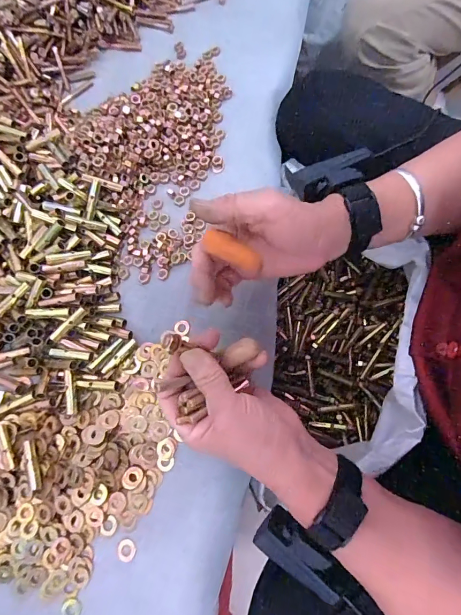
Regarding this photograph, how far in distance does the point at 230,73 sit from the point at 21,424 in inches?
18.47

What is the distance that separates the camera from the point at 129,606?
1.033 feet

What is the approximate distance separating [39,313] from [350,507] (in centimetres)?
32.3

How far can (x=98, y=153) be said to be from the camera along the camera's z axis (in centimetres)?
41.4

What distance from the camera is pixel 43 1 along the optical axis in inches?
17.79

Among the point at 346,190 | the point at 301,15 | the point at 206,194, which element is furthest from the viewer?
the point at 301,15

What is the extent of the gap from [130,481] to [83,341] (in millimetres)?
141

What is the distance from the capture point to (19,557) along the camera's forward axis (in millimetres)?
339

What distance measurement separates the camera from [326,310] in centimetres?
50.5

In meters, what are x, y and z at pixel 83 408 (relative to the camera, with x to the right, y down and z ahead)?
(-0.140, 0.095, 0.367)

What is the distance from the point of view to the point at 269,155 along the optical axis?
17.44 inches

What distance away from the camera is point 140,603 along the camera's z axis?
31.5cm

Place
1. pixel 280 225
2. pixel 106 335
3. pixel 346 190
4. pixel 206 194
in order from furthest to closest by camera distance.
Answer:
pixel 206 194 → pixel 106 335 → pixel 346 190 → pixel 280 225

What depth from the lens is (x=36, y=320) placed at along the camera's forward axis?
379mm

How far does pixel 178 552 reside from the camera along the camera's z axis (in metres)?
0.323

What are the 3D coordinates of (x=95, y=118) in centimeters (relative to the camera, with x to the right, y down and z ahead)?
(-16.5, -23.3, 45.0)

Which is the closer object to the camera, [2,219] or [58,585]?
[58,585]

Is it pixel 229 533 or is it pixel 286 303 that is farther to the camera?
pixel 286 303

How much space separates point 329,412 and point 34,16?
632 millimetres

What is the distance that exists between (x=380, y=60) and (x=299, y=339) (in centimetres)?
43.8

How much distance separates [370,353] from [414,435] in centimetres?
15.8

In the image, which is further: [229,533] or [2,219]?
[2,219]

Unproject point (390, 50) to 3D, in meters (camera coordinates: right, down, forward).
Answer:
(0.235, -0.379, 0.520)
